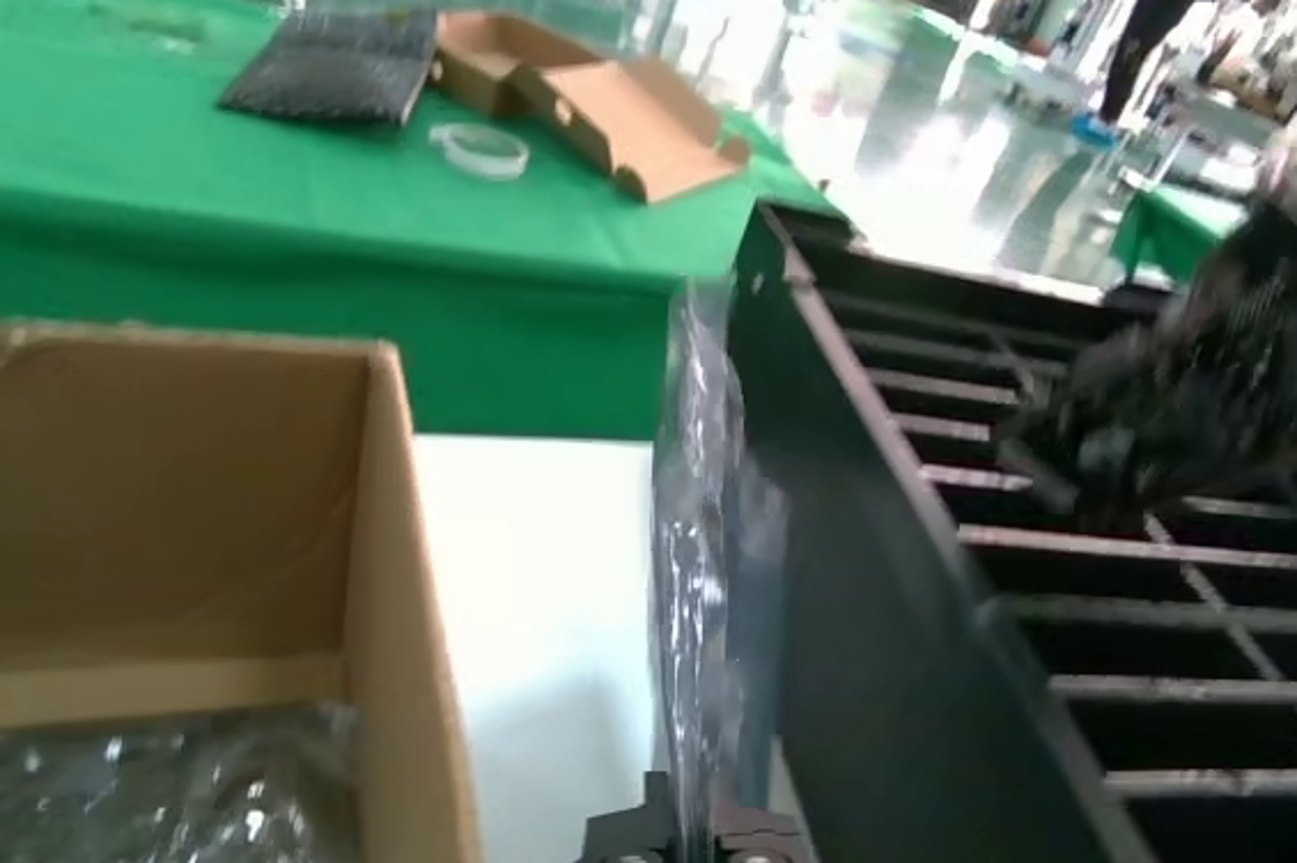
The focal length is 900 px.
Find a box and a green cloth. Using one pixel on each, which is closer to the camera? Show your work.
Box: pixel (627, 115), depth: about 104.4 cm
Green cloth: pixel (97, 189), depth: about 66.5 cm
Depths: 66.5 < 104.4
Closer: green cloth
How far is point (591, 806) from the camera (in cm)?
36.7
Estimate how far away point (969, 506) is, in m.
0.41
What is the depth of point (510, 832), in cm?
35.0
